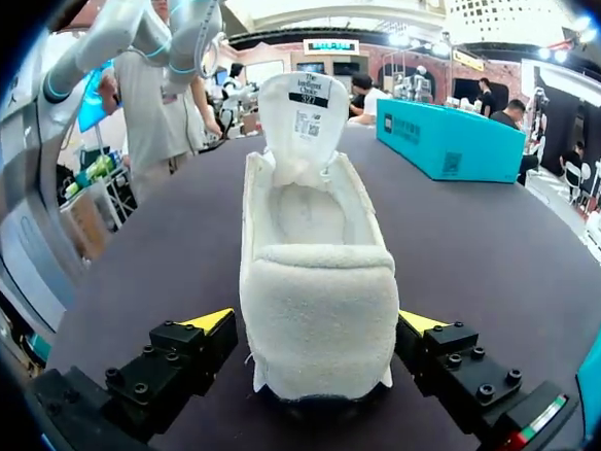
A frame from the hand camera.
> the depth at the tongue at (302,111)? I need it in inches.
6.2 inches
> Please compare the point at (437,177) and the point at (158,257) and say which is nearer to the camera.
the point at (158,257)
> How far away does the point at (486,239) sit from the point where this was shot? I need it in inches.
8.2 inches
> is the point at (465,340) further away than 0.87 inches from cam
yep
